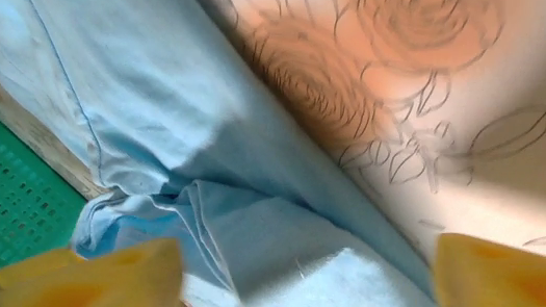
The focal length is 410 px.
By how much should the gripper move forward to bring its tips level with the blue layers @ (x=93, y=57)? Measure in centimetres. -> 5.8 cm
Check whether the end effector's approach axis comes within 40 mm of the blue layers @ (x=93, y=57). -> no
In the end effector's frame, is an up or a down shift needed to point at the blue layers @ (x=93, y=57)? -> up
